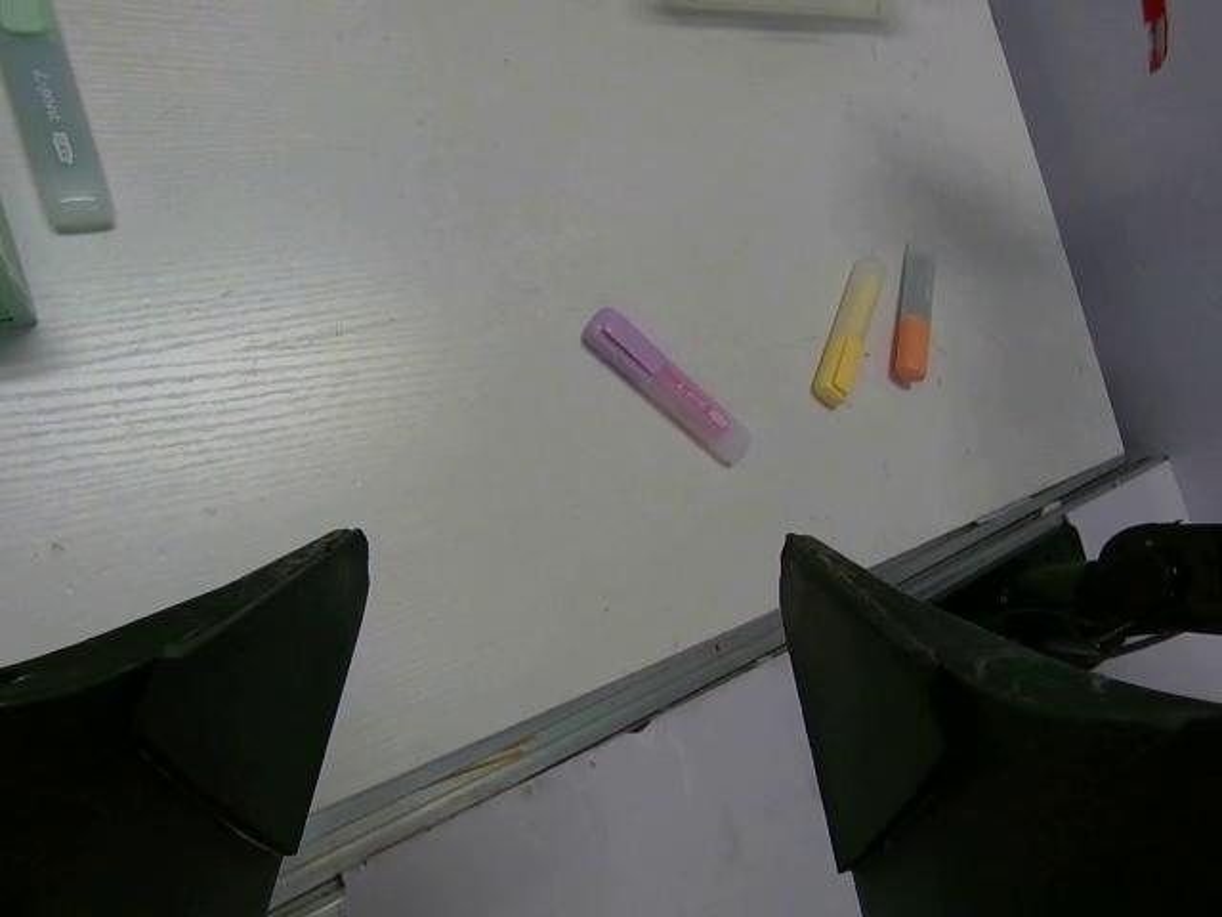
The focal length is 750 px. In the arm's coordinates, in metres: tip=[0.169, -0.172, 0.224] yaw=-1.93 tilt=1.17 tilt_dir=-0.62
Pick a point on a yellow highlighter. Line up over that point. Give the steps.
Yellow highlighter: pixel (846, 344)
Where the gripper would land: (340, 593)
Offset right in the picture ≈ 0.304 m
Offset up in the picture ≈ 0.166 m
Picture right, in the arm's axes = (cos(yaw), sin(yaw)) = (cos(-1.93), sin(-1.93)) = (-0.352, -0.936)
Picture up, in the arm's axes = (-sin(yaw), cos(yaw)) = (0.936, -0.352)
Move = offset right × picture right + offset up × picture up = 0.304 × (-0.352, -0.936) + 0.166 × (0.936, -0.352) = (0.048, -0.343) m
Target = tip + move = (0.169, -0.172) + (0.048, -0.343) = (0.217, -0.515) m
Distance to move = √(0.048² + (-0.343)²) = 0.346 m
Lined up to begin with (within 0.02 m)? 0.346 ≥ 0.02, so no
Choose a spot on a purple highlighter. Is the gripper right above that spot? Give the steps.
Purple highlighter: pixel (608, 335)
Where the gripper would land: (340, 593)
Offset right in the picture ≈ 0.124 m
Offset up in the picture ≈ 0.137 m
Picture right, in the arm's axes = (cos(yaw), sin(yaw)) = (cos(-1.93), sin(-1.93)) = (-0.352, -0.936)
Picture up, in the arm's axes = (-sin(yaw), cos(yaw)) = (0.936, -0.352)
Move = offset right × picture right + offset up × picture up = 0.124 × (-0.352, -0.936) + 0.137 × (0.936, -0.352) = (0.085, -0.164) m
Target = tip + move = (0.169, -0.172) + (0.085, -0.164) = (0.254, -0.336) m
Distance to move = √(0.085² + (-0.164)²) = 0.185 m
Lined up (within 0.02 m)? 0.185 ≥ 0.02, so no
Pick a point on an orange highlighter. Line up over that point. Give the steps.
Orange highlighter: pixel (909, 362)
Where the gripper would land: (340, 593)
Offset right in the picture ≈ 0.363 m
Offset up in the picture ≈ 0.164 m
Picture right, in the arm's axes = (cos(yaw), sin(yaw)) = (cos(-1.93), sin(-1.93)) = (-0.352, -0.936)
Picture up, in the arm's axes = (-sin(yaw), cos(yaw)) = (0.936, -0.352)
Move = offset right × picture right + offset up × picture up = 0.363 × (-0.352, -0.936) + 0.164 × (0.936, -0.352) = (0.026, -0.397) m
Target = tip + move = (0.169, -0.172) + (0.026, -0.397) = (0.195, -0.569) m
Distance to move = √(0.026² + (-0.397)²) = 0.398 m
Lined up to begin with (within 0.02 m)? 0.398 ≥ 0.02, so no
